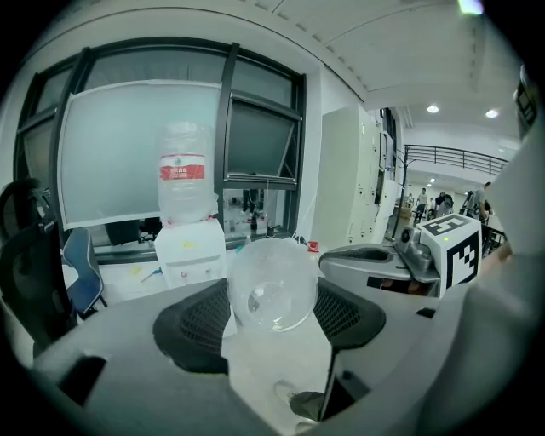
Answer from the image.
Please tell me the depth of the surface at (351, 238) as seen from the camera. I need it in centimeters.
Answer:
roughly 108.6 centimeters
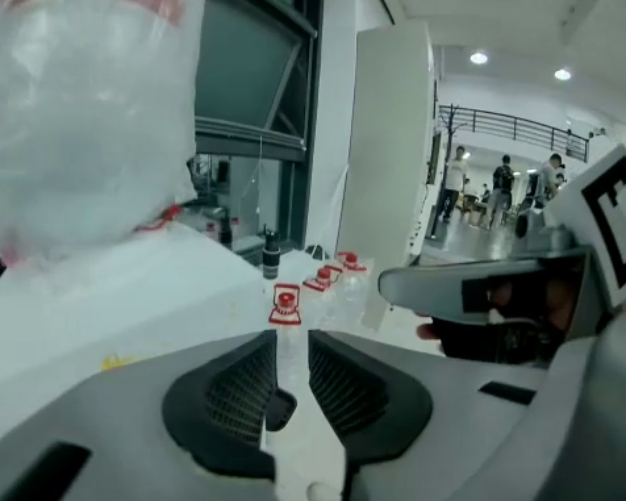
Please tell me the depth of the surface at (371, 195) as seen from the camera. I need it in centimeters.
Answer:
roughly 107.9 centimeters
